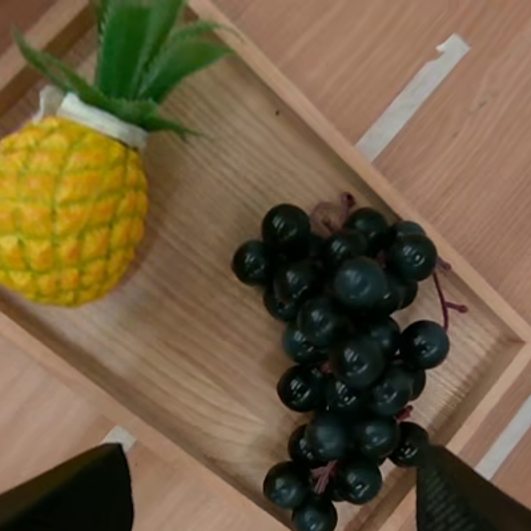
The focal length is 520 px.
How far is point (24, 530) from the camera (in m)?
0.077
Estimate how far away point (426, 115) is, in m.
0.264
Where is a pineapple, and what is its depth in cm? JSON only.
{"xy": [55, 205], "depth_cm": 16.7}
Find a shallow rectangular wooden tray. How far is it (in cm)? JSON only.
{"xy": [178, 358], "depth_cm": 23.5}
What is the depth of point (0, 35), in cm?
21.7
